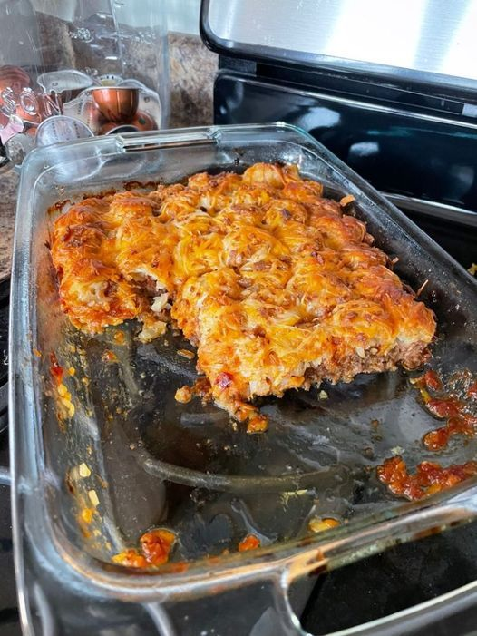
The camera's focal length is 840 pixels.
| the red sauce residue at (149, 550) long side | 2.8 centimeters |
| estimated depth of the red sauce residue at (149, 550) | 36.0 centimeters |
